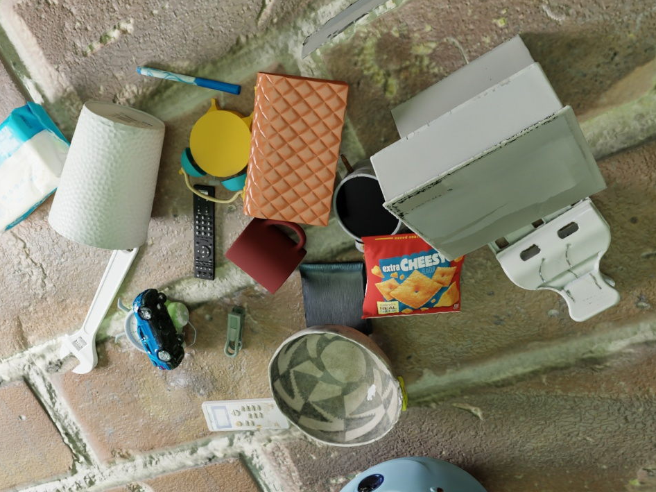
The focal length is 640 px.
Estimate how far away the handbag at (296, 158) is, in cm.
78.2
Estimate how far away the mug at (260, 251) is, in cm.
83.2
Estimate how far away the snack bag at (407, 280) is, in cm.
79.5
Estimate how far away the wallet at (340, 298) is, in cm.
86.7
